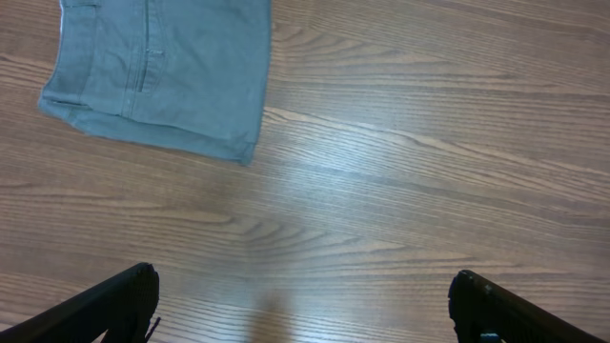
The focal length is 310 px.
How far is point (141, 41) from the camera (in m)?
0.405
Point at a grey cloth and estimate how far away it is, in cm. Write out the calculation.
Location: (157, 82)
Edge pixels: (60, 44), (265, 83)
Span in pixels = √((265 − 60)² + (83 − 44)²) = 209 px
Actual span ≈ 26.0 cm
Depth = focal length × actual span / span in pixels = 310 × 26.0 / 209 = 38.6 cm
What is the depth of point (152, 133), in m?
0.397
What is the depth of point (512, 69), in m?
0.474
